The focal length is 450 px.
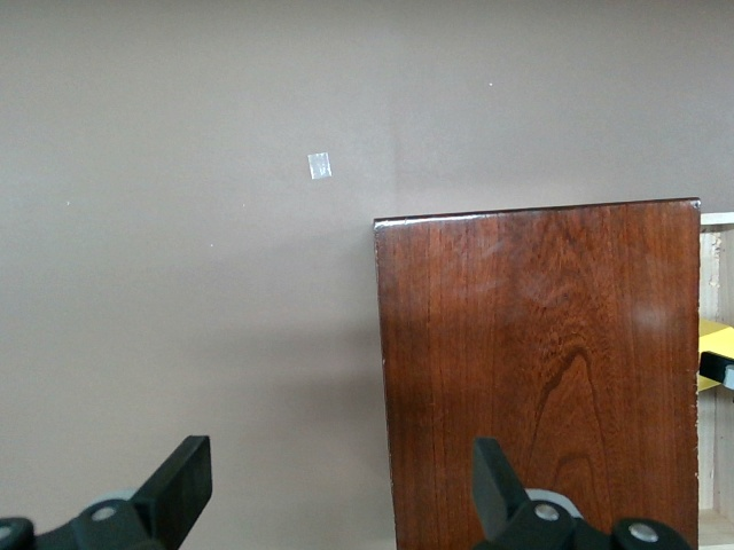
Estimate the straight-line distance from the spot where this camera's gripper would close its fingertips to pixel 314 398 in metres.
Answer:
0.420

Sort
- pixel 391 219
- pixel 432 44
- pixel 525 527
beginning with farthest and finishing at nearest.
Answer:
1. pixel 432 44
2. pixel 391 219
3. pixel 525 527

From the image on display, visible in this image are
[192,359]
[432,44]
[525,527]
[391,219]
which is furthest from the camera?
[192,359]

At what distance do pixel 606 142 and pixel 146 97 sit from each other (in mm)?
560

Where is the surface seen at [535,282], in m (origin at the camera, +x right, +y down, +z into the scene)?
(0.128, 0.002, 0.346)

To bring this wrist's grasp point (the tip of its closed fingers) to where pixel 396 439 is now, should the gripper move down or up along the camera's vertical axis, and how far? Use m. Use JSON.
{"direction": "down", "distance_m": 0.067}

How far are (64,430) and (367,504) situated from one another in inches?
16.03

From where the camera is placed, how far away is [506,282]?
1.133 ft

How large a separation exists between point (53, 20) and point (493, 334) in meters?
0.610

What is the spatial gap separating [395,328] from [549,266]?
13.0 cm

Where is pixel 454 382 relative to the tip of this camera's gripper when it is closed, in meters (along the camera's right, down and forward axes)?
(0.077, 0.019, 0.189)

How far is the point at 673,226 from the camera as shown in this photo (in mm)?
343

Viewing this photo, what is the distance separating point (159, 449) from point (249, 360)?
17.1cm

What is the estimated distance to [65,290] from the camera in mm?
554

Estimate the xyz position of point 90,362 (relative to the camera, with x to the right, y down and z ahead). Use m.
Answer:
(-0.359, 0.106, 0.564)

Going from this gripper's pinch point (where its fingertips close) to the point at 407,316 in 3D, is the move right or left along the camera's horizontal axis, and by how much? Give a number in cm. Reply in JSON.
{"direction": "right", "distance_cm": 3.9}

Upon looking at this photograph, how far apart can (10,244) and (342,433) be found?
478 millimetres

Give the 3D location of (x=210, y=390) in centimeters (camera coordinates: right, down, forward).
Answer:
(-20.5, 14.1, 56.8)

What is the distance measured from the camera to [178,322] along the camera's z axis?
22.03 inches

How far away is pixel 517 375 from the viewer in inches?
13.91

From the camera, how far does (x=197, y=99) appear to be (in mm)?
531

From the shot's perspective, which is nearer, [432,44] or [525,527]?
[525,527]

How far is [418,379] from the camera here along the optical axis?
353 millimetres

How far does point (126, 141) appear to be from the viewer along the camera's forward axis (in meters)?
0.535

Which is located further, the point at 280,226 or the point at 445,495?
the point at 280,226

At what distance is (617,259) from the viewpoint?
1.132 ft

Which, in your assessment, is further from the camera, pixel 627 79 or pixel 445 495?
pixel 627 79
